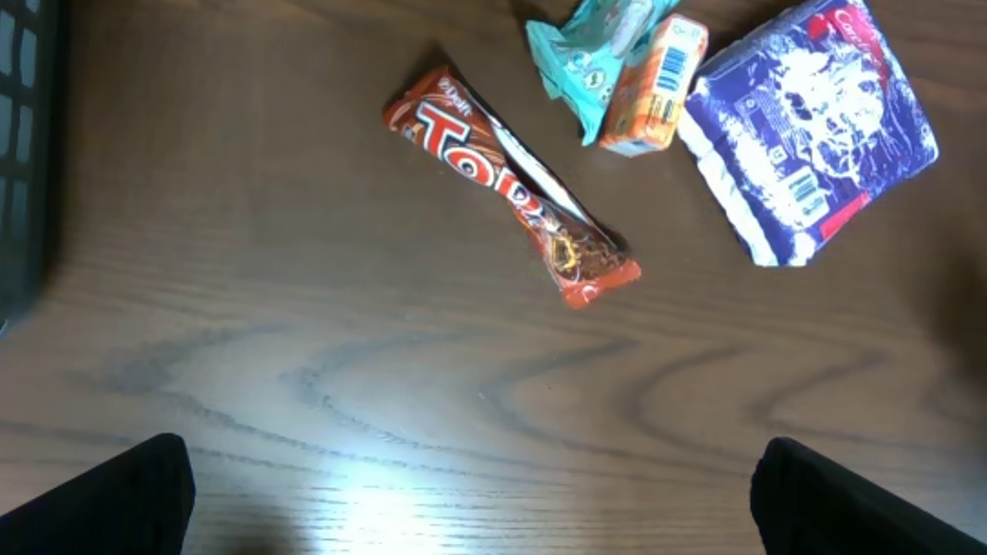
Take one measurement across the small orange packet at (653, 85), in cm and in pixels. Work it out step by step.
Actual size ≈ 3.8 cm
Edge pixels: (623, 74), (686, 98)
Apparent size = √((686 − 623)² + (98 − 74)²) = 67 px
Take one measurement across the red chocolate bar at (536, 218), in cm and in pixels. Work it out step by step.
Actual size ≈ 16.7 cm
Edge pixels: (411, 89), (605, 289)
Apparent size = √((605 − 411)² + (289 − 89)²) = 279 px
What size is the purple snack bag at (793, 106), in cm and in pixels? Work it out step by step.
Actual size ≈ 12.2 cm
Edge pixels: (750, 34), (857, 212)
Apparent size = √((857 − 750)² + (212 − 34)²) = 208 px
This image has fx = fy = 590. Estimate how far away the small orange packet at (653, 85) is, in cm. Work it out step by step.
Depth = focal length × actual size / apparent size = 590 × 3.8 / 67 = 33.5 cm
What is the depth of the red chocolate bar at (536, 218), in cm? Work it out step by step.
Depth = focal length × actual size / apparent size = 590 × 16.7 / 279 = 35.3 cm
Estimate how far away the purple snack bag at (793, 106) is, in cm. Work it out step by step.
Depth = focal length × actual size / apparent size = 590 × 12.2 / 208 = 34.6 cm
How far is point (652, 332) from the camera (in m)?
0.392
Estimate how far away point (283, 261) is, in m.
0.352
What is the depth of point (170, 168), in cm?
34.1
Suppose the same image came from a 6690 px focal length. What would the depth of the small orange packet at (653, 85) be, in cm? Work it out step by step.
Depth = focal length × actual size / apparent size = 6690 × 3.8 / 67 = 379.4 cm
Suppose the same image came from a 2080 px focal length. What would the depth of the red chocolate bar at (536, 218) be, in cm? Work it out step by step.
Depth = focal length × actual size / apparent size = 2080 × 16.7 / 279 = 124.5 cm
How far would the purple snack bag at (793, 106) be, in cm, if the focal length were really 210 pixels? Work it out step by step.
Depth = focal length × actual size / apparent size = 210 × 12.2 / 208 = 12.3 cm
